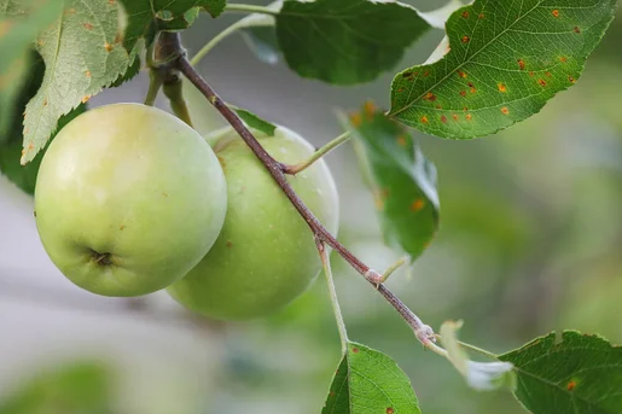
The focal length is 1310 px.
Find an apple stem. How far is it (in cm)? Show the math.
Pixel: (296, 199)
Edge pixels: (168, 33), (429, 344)
Apparent size = √((429 − 168)² + (344 − 33)²) = 406 px
True size ≈ 13.8 cm
Depth = focal length × true size ÷ apparent size = 1310 × 13.8 ÷ 406 = 44.5 cm
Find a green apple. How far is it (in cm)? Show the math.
Pixel: (260, 233)
Edge pixels: (228, 318), (296, 134)
Apparent size = √((296 − 228)² + (318 − 134)²) = 196 px
True size ≈ 7.0 cm
Depth = focal length × true size ÷ apparent size = 1310 × 7.0 ÷ 196 = 46.8 cm
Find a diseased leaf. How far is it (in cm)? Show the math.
Pixel: (397, 181)
Edge pixels: (368, 104), (423, 251)
Apparent size = √((423 − 368)² + (251 − 104)²) = 157 px
True size ≈ 4.8 cm
Depth = focal length × true size ÷ apparent size = 1310 × 4.8 ÷ 157 = 40.1 cm
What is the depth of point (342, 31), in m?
0.518
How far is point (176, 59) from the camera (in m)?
0.455
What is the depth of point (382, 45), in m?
0.520
